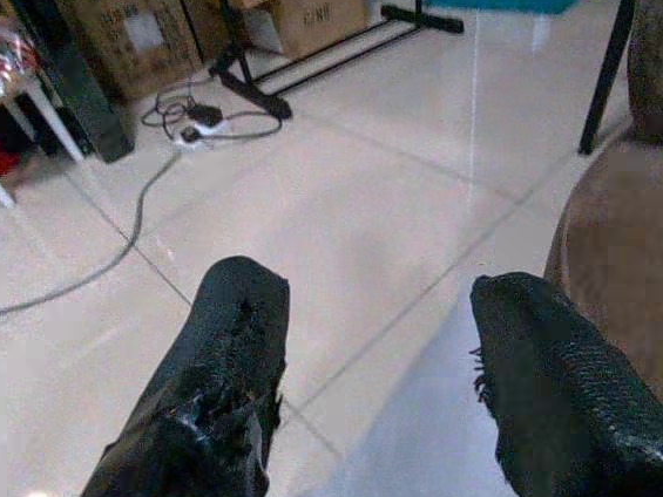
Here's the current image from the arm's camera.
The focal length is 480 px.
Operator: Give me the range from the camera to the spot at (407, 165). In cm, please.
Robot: Approximately 96.8 centimeters.
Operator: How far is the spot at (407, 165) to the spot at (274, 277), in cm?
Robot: I get 91.2 centimeters.
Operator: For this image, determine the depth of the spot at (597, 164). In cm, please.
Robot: About 35.5 centimeters.
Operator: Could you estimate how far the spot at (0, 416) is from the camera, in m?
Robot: Depth: 0.745 meters.
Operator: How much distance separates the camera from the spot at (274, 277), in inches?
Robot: Close to 3.5 inches.
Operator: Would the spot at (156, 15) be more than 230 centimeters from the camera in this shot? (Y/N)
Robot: N
